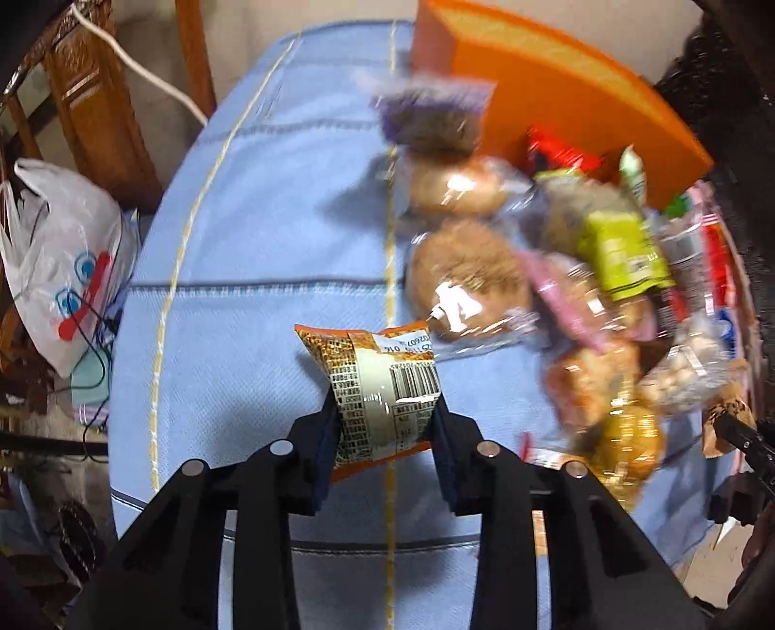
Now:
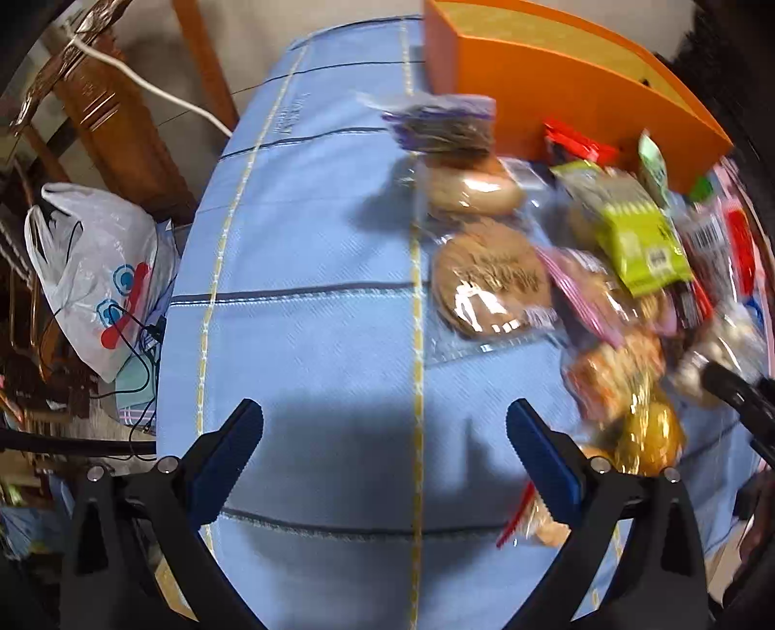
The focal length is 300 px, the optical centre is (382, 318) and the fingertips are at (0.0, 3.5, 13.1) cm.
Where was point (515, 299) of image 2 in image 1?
[495, 301]
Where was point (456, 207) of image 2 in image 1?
[437, 204]
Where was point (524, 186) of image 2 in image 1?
[506, 189]
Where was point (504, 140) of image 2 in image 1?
[487, 146]
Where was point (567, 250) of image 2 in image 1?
[548, 254]
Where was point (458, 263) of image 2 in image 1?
[437, 261]
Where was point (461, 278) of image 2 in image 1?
[440, 276]
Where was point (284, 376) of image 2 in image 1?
[246, 376]
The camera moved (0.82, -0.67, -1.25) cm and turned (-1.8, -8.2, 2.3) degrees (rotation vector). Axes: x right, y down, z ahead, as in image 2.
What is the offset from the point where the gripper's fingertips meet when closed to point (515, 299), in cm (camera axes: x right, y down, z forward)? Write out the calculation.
Same point in image 1: (495, 301)
Lens distortion: too large to triangulate
Depth by eye ≈ 16.7 cm
Right of the camera ≈ 8.0 cm
Down from the camera ≈ -1.1 cm
Offset = (right, down, depth) - fingertips = (8.0, -1.1, 16.7) - (0.0, 3.5, 13.1) = (8.0, -4.6, 3.6) cm
Between the fingers? no
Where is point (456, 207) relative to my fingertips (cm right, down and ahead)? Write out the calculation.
Same point in image 1: (437, 204)
Lens distortion: too large to triangulate
Depth by eye ≈ 17.7 cm
Right of the camera ≈ 4.7 cm
Down from the camera ≈ -7.0 cm
Offset = (right, down, depth) - fingertips = (4.7, -7.0, 17.7) - (0.0, 3.5, 13.1) = (4.7, -10.5, 4.6) cm
Between the fingers? no
